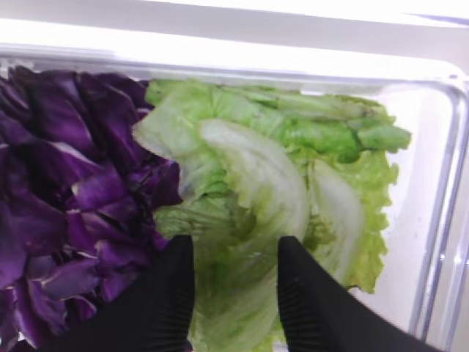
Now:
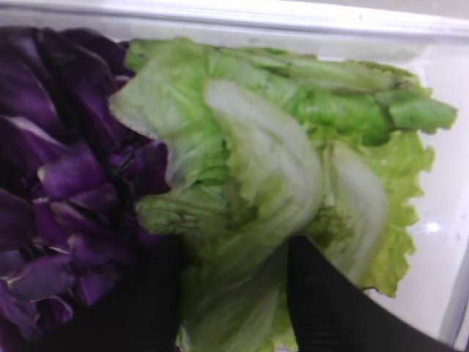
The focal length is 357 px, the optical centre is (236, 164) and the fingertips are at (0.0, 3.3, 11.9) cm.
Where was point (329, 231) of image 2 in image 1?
[315, 236]
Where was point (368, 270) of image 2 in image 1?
[351, 270]
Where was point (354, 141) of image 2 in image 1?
[331, 159]
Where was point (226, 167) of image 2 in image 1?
[224, 182]
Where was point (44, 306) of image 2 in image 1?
[70, 305]
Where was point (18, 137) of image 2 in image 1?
[59, 158]
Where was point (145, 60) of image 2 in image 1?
[162, 96]
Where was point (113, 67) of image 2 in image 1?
[136, 102]
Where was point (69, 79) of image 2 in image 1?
[100, 112]
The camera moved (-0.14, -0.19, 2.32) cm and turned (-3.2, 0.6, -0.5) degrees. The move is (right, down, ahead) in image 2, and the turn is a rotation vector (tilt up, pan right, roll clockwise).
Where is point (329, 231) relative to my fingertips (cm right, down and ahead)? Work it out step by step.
In image 1: (315, 236)
Lens distortion: small
Without the rotation = (315, 236) rotated by (3.2, -0.6, 0.5) degrees = (310, 216)
Parallax in x = 310 - 329 = -19 px
Pixels from centre = 310 - 236 = 74 px
Depth = (focal length * move right - pixels from centre * move ahead) / parallax = (357 * (-0.14) - 74 * 2.32) / (-19) = (-49.98 - 171.68) / (-19) = -221.66 / (-19) = 11.7 cm
Right of the camera = (x - centre x) * depth / focal length = (329 - 236) * 11.7 / 357 = 3.0 cm
Down from the camera = (y - centre y) * depth / focal length = (231 - 164) * 11.7 / 357 = 2.2 cm
Offset = (right, down, depth) - fingertips = (3.0, 2.2, 11.7) - (0.0, 3.3, 11.9) = (3.0, -1.1, -0.2) cm
Would the fingertips close on that exact spot? maybe
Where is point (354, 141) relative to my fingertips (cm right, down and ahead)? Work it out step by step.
In image 1: (331, 159)
Lens distortion: small
Without the rotation = (331, 159) rotated by (3.2, -0.6, 0.5) degrees = (327, 140)
Parallax in x = 327 - 354 = -27 px
Pixels from centre = 327 - 236 = 91 px
Depth = (focal length * move right - pixels from centre * move ahead) / parallax = (357 * (-0.14) - 91 * 2.32) / (-27) = (-49.98 - 211.12) / (-27) = -261.1 / (-27) = 9.7 cm
Right of the camera = (x - centre x) * depth / focal length = (354 - 236) * 9.7 / 357 = 3.2 cm
Down from the camera = (y - centre y) * depth / focal length = (141 - 164) * 9.7 / 357 = -0.6 cm
Offset = (right, down, depth) - fingertips = (3.2, -0.6, 9.7) - (0.0, 3.3, 11.9) = (3.2, -3.9, -2.2) cm
Would the fingertips close on that exact spot? no
